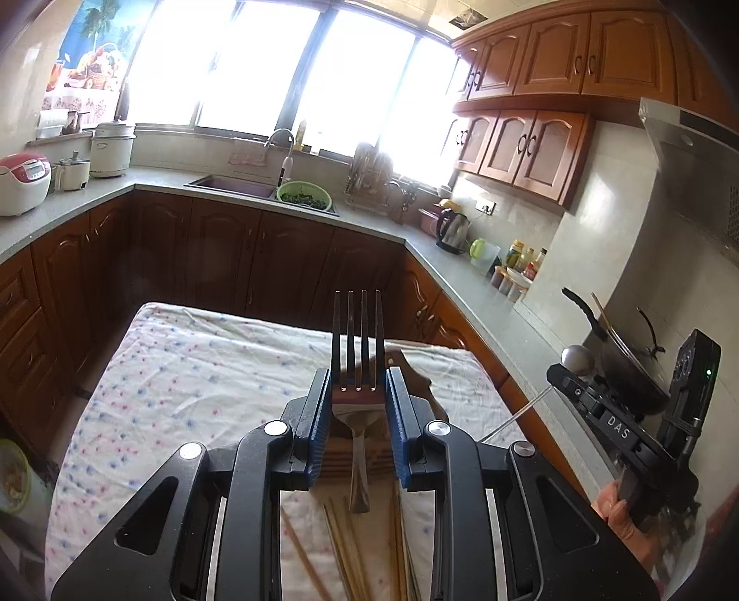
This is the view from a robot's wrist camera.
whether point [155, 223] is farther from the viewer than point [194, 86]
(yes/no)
no
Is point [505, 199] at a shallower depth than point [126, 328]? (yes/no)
no
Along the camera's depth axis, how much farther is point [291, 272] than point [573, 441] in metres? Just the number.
0.98
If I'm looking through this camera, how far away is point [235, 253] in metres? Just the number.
1.30
